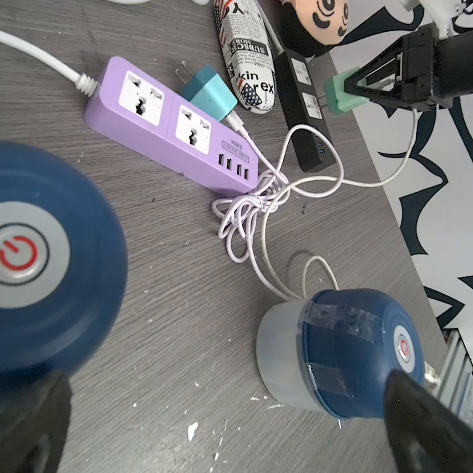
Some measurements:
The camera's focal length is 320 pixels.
If the purple power strip were picked up and set down right beside the red power button at pixel (19,238), would it have moved mostly away from the camera or toward the camera?
toward the camera
With fake shallow focus locked on the nearest part of the scene, which of the purple power strip or the red power button at pixel (19,238) would look softer?
the purple power strip
